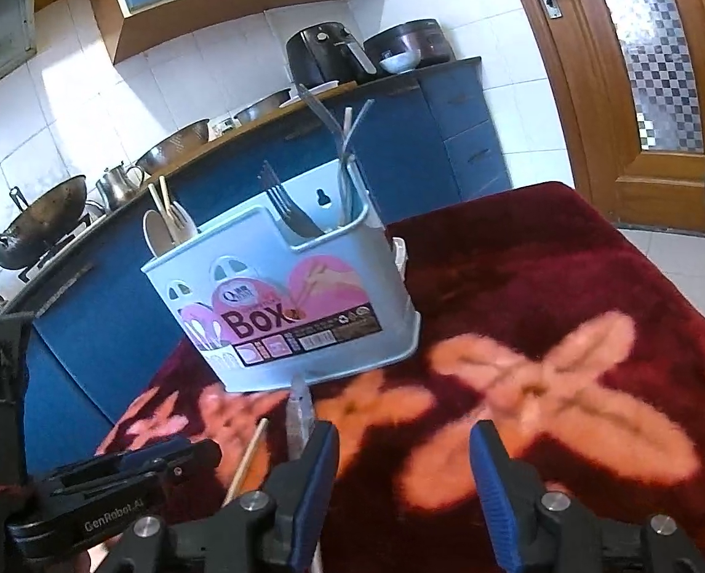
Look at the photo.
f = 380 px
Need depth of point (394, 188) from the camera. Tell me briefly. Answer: Approximately 108.4 cm.
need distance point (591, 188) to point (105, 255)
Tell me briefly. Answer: My estimate is 159.0 cm.
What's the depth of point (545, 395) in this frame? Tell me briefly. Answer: I'd estimate 17.7 cm.
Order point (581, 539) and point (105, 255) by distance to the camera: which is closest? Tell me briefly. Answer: The closer one is point (581, 539).
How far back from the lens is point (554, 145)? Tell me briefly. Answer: Estimated at 128.6 cm.
